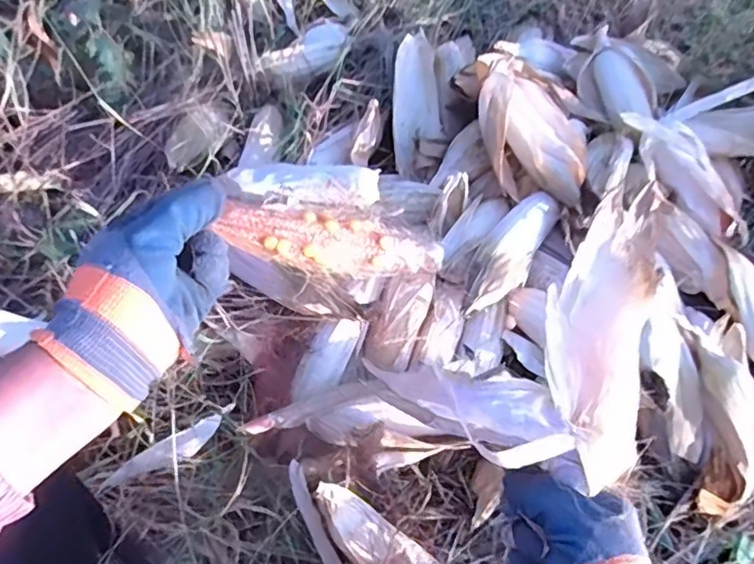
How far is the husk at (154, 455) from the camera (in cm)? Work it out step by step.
Endpoints: (101, 487), (219, 424)
Physical span: about 13.3 cm
Span in the image = sqrt((219 - 101)^2 + (487 - 424)^2) = 134 px
Focal length: about 570 px
Depth = focal length * physical span / span in the image = 570 * 13.3 / 134 = 56.6 cm
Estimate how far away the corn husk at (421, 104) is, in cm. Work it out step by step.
Endpoints: (406, 35), (419, 179)
Physical span: about 22.6 cm
Span in the image = sqrt((419 - 406)^2 + (179 - 35)^2) = 145 px
Depth = focal length * physical span / span in the image = 570 * 22.6 / 145 = 88.8 cm
